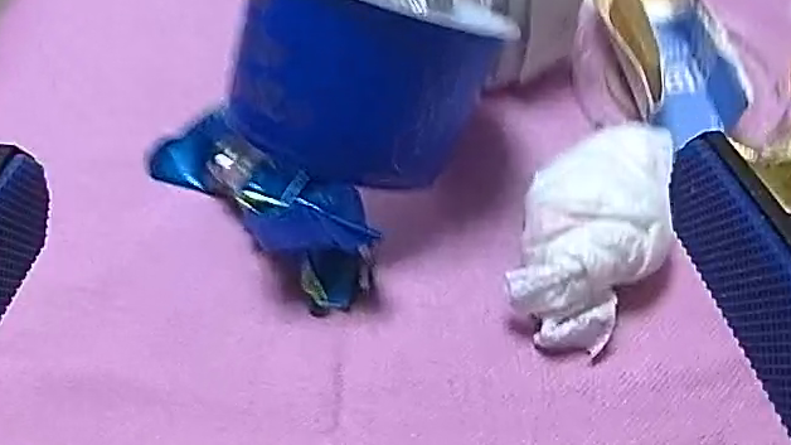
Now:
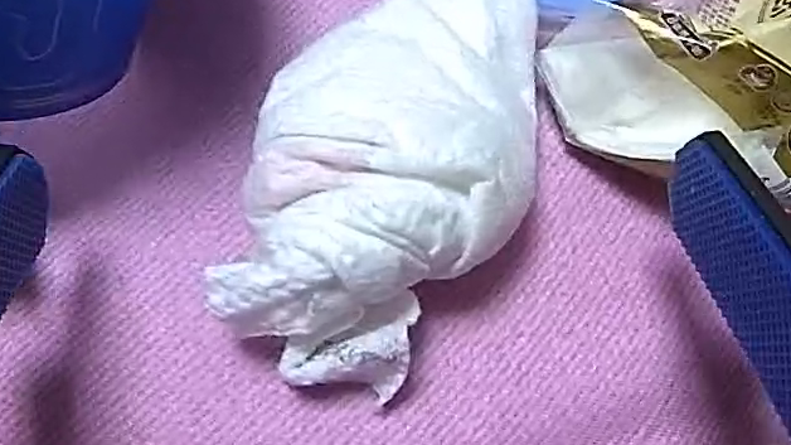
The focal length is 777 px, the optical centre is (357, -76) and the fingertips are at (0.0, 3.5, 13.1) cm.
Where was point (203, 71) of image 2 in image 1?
[469, 183]
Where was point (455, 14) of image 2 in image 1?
[629, 144]
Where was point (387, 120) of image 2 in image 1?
[606, 192]
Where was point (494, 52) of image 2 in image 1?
[652, 164]
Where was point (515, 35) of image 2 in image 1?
[662, 157]
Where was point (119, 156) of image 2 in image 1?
[422, 229]
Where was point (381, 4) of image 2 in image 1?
[589, 138]
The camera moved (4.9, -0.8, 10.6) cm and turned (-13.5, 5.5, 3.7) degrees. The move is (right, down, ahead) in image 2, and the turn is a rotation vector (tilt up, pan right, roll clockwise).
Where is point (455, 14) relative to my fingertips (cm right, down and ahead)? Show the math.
Same point in image 1: (629, 144)
Lens distortion: too large to triangulate
Depth ~ 14.0 cm
Right of the camera = (x - centre x) * depth / focal length = (455 - 357) * 14.0 / 777 = 1.8 cm
Down from the camera = (y - centre y) * depth / focal length = (14 - (-76)) * 14.0 / 777 = 1.6 cm
From the fingertips = (right, down, depth) - fingertips = (1.8, 1.6, 14.0) - (0.0, 3.5, 13.1) = (1.8, -1.9, 0.9) cm
Between the fingers? maybe
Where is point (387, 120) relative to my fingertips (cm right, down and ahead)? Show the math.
Same point in image 1: (606, 192)
Lens distortion: too large to triangulate
Depth ~ 11.6 cm
Right of the camera = (x - centre x) * depth / focal length = (387 - 357) * 11.6 / 777 = 0.4 cm
Down from the camera = (y - centre y) * depth / focal length = (120 - (-76)) * 11.6 / 777 = 2.9 cm
From the fingertips = (right, down, depth) - fingertips = (0.4, 2.9, 11.6) - (0.0, 3.5, 13.1) = (0.4, -0.6, -1.5) cm
Between the fingers? yes
